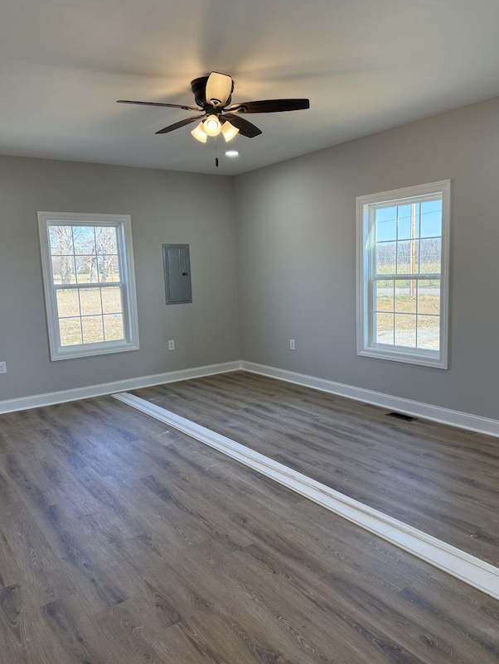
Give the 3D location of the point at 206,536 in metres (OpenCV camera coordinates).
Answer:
(-0.23, 1.09, 2.45)

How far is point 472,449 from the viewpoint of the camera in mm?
3439

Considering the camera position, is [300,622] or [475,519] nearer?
[300,622]

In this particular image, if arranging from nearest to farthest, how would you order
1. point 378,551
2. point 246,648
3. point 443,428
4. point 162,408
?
point 246,648, point 378,551, point 443,428, point 162,408

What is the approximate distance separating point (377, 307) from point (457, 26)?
8.68 ft

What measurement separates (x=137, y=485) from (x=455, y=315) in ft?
9.39

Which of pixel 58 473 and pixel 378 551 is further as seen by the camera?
pixel 58 473

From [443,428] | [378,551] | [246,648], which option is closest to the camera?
[246,648]

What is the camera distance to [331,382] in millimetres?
5129

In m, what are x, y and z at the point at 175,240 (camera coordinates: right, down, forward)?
(-0.94, -1.16, 5.83)

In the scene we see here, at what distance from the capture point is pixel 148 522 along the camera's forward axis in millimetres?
2612

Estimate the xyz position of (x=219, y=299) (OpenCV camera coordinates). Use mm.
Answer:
(-414, -448, 6286)

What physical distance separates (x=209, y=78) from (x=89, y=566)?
2.69 meters

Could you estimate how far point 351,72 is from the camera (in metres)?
2.91

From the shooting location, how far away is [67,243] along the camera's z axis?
5.16 m

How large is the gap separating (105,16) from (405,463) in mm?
3200

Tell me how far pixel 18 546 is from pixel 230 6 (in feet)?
9.54

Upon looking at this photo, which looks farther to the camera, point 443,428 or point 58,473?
point 443,428

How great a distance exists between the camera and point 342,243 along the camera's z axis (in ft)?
15.7

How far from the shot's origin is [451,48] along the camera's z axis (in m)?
2.62

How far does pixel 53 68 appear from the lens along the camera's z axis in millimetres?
2719

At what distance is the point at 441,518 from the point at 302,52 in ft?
8.95

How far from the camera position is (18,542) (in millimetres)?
2467
